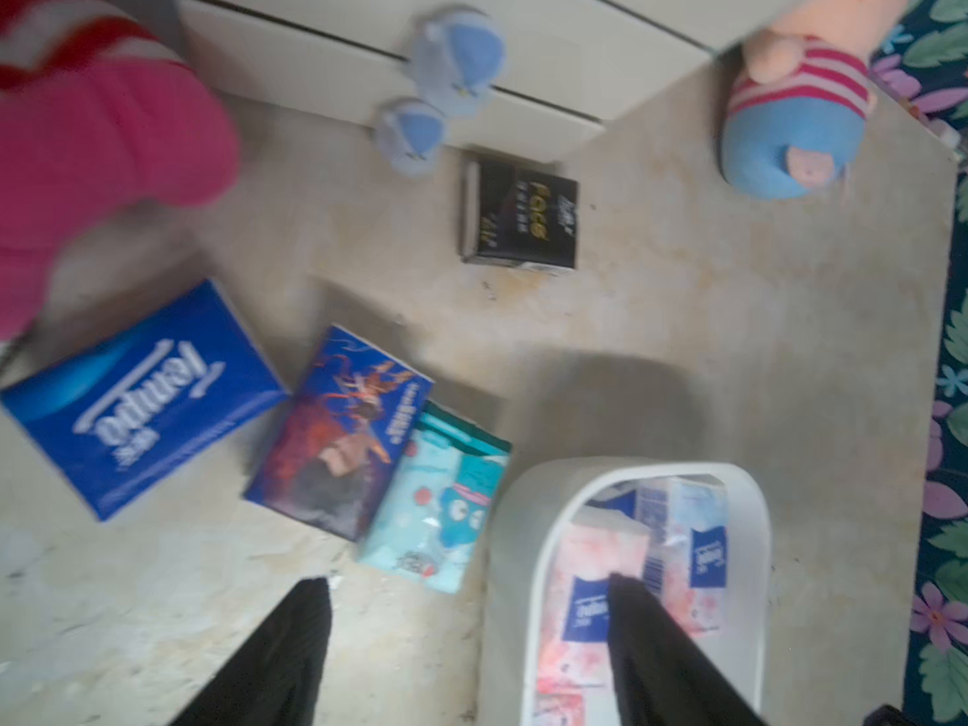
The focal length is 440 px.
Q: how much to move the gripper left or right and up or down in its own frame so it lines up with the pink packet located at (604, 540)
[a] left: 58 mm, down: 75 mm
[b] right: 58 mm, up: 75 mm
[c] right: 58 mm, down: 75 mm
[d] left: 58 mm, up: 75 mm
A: c
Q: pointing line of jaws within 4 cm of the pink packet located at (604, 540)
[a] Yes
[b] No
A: b
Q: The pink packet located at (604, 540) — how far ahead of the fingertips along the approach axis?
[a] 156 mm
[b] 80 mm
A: b
